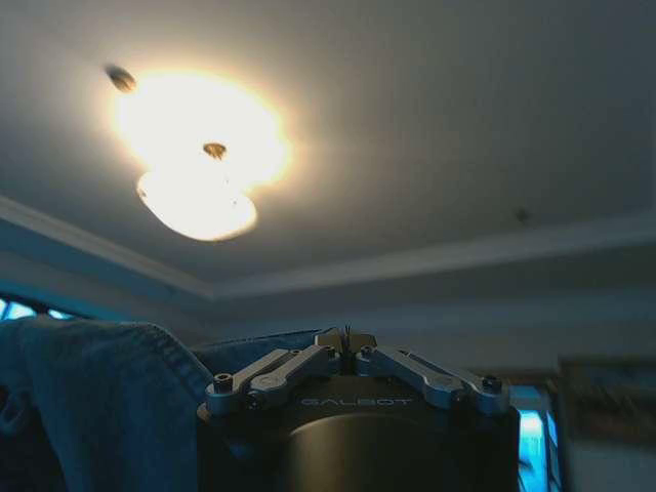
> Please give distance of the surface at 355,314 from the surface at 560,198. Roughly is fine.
2.5 m
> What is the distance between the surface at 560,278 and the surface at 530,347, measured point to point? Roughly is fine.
0.7 m
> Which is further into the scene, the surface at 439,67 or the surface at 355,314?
the surface at 355,314
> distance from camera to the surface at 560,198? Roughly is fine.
2.2 m
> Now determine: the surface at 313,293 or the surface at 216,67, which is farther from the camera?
the surface at 313,293
